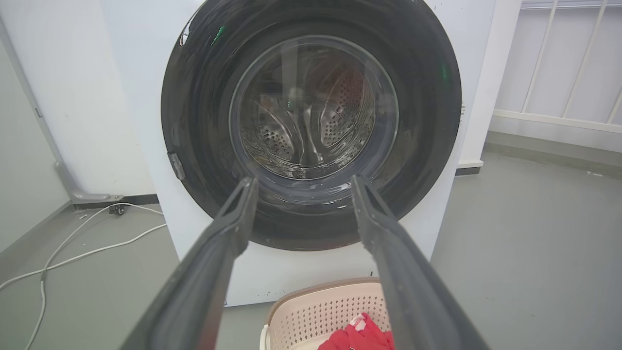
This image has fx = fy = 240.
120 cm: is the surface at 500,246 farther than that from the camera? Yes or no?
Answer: no
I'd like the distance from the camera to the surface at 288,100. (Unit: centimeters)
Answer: The scene depth at the surface at 288,100 is 44.9 cm.
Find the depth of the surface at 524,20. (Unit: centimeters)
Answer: The camera is separated from the surface at 524,20 by 137.0 cm.
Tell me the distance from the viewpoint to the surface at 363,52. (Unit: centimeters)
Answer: The surface at 363,52 is at a depth of 38.6 cm.
